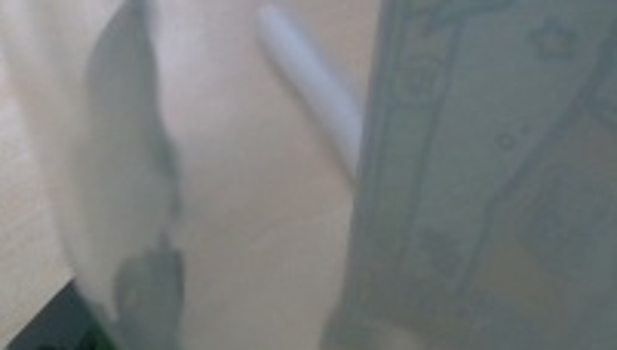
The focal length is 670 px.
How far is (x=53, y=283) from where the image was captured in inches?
5.82

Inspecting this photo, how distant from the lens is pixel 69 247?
0.159 metres

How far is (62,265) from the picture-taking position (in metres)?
0.150

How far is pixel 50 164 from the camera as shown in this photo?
0.586 feet

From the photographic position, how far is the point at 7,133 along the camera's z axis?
0.179 metres

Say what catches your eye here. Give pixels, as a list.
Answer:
- bottle (544,173)
